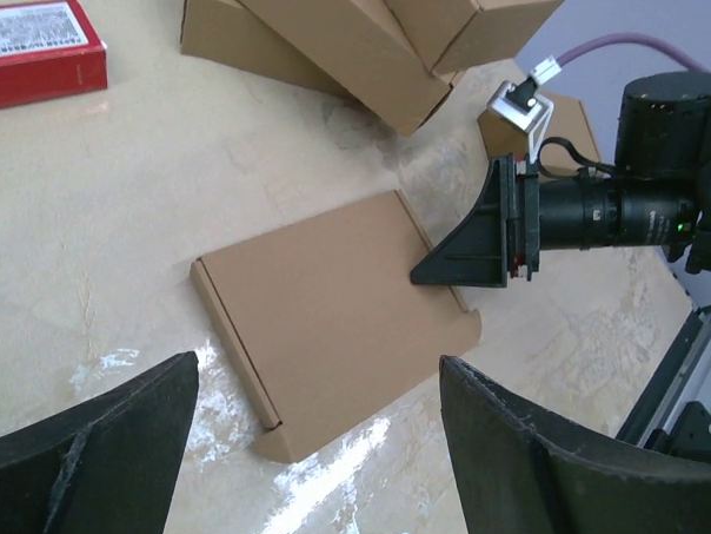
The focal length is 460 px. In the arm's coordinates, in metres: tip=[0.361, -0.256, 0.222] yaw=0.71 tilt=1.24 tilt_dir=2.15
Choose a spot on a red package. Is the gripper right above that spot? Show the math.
Red package: at (22, 48)
Spot straight below the gripper: (219, 420)
Error right in the image: about -0.165 m
Error up in the image: about 0.236 m
Image right, in the arm's axes = (cos(yaw), sin(yaw)) = (cos(0.71), sin(0.71)) = (0.758, 0.652)
Image up, in the arm's axes = (-sin(yaw), cos(yaw)) = (-0.652, 0.758)
Move = error right * image right + error up * image up = -0.165 * (0.758, 0.652) + 0.236 * (-0.652, 0.758) = (-0.279, 0.071) m
Goal = tip + move = (0.361, -0.256) + (-0.279, 0.071) = (0.082, -0.185) m
Length of the move = sqrt((-0.279)^2 + 0.071^2) = 0.288 m
Lined up (within 0.02 m)? 0.288 >= 0.02, so no
